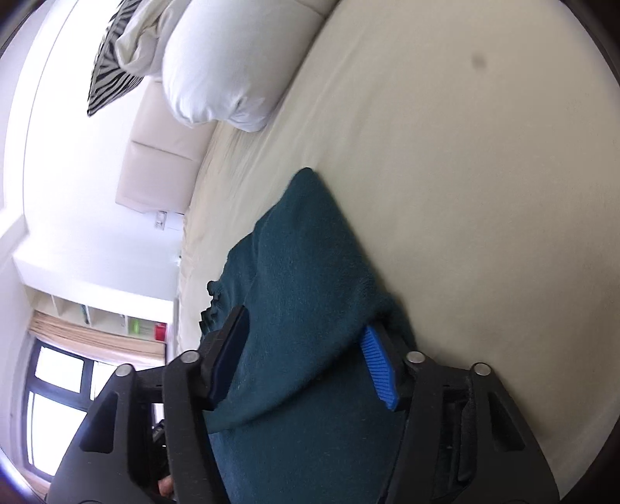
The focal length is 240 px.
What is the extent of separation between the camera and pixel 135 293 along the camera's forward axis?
1.706 m

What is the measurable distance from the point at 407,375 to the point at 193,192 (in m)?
1.649

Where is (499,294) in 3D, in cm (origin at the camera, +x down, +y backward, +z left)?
(1.7, -7.4, -8.0)

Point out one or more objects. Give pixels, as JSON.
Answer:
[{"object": "window", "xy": [58, 392]}, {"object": "sweater", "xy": [306, 279]}]

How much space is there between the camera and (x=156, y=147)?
1254 mm

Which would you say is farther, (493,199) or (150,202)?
(150,202)

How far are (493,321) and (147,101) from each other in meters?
1.735

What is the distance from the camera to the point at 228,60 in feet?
0.872

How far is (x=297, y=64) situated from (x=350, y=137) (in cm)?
25.3

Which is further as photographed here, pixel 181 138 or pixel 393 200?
pixel 181 138

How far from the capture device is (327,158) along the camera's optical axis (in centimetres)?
20.1

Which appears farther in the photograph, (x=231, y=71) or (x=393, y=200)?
(x=231, y=71)

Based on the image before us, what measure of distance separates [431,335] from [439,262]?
0.035 metres

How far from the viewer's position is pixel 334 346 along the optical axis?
122mm

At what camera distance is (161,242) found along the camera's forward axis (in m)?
1.897

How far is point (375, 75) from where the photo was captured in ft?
0.527

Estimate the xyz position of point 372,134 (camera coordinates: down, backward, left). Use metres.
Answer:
(-0.087, -0.157, -0.050)

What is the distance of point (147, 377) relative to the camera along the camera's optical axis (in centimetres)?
6.4
